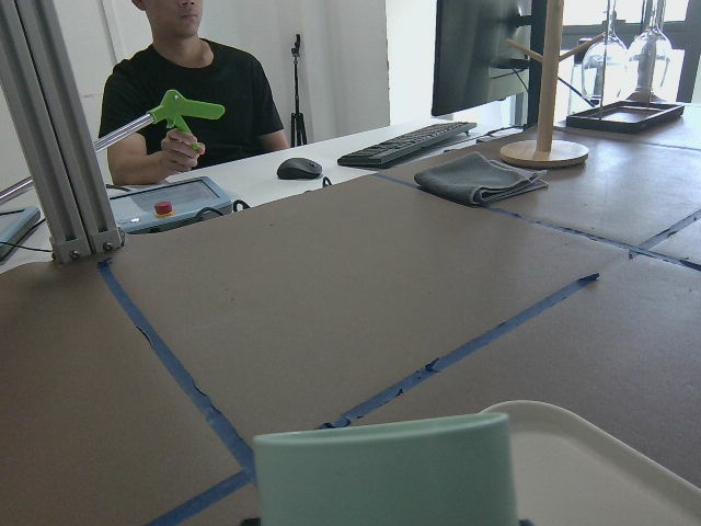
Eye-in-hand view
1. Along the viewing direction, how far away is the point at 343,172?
46.7 in.
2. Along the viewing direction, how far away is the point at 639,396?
11.7 in.
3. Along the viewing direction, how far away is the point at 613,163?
28.6 in.
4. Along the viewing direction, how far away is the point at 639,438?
10.5 in.
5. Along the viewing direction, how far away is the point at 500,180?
25.7 in.
